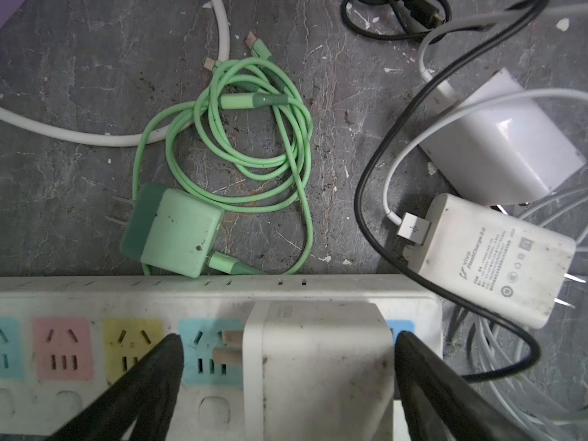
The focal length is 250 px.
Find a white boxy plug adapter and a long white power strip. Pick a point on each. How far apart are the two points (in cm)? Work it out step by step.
White boxy plug adapter: pixel (318, 363), depth ≈ 9.1 cm
Long white power strip: pixel (90, 298), depth ≈ 13.1 cm
Difference across the image ≈ 11.7 cm
Depth difference = 13.1 - 9.1 = 4.0 cm
Straight-line distance = √(difference across the image² + depth difference²) = √(11.7² + 4.0²) = 12.4 cm
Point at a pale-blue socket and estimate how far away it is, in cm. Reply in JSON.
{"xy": [209, 368], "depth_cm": 12.8}
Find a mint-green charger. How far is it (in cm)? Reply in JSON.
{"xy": [173, 232], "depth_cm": 13.7}
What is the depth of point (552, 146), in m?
0.103
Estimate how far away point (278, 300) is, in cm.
12.0
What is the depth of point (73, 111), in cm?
17.7
